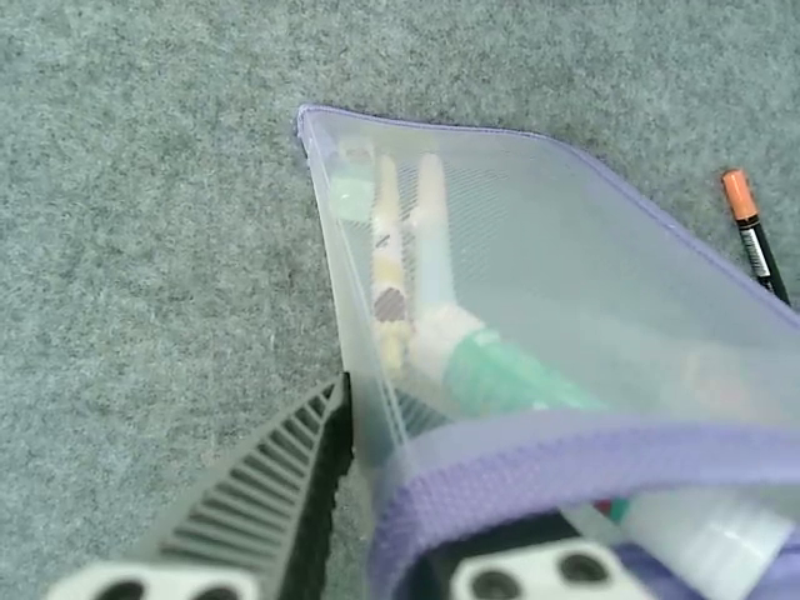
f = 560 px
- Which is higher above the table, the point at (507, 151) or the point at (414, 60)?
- The point at (507, 151).
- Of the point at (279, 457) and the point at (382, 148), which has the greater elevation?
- The point at (279, 457).
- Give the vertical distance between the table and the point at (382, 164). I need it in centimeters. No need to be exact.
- Approximately 3cm.
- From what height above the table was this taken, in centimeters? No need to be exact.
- Approximately 26cm.
